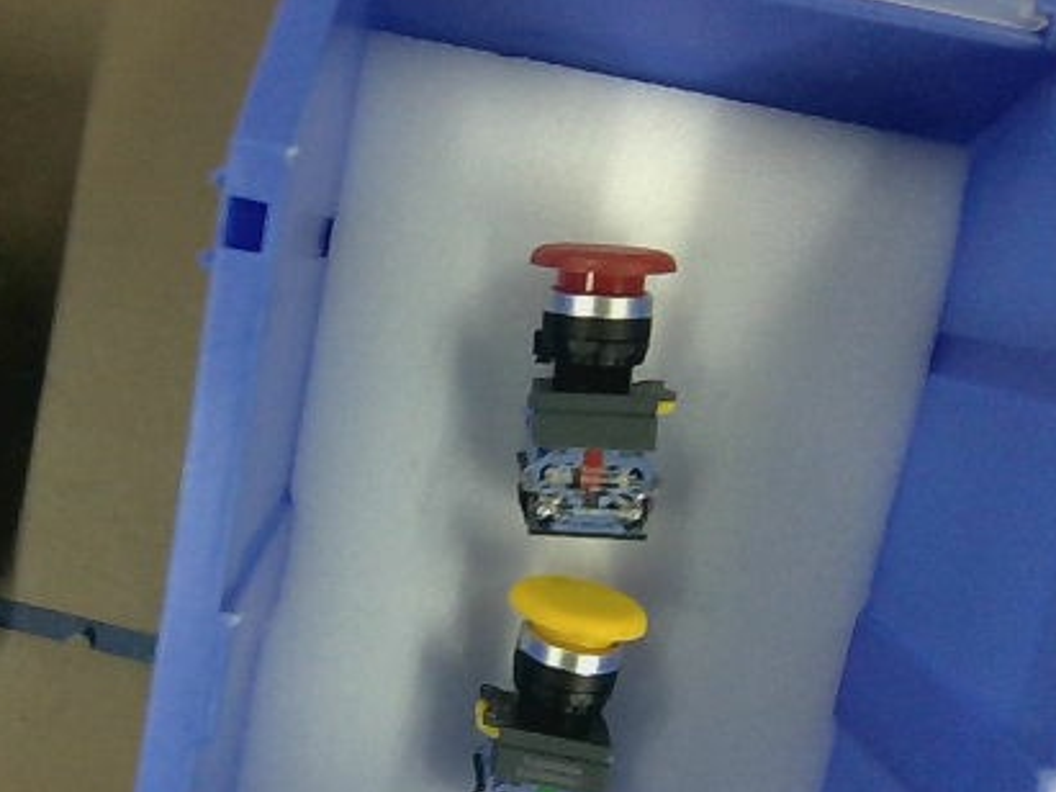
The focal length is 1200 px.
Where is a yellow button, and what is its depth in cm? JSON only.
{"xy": [581, 615], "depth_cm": 32.9}
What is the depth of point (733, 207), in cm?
34.3
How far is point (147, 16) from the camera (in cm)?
36.5
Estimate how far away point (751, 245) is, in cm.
34.5
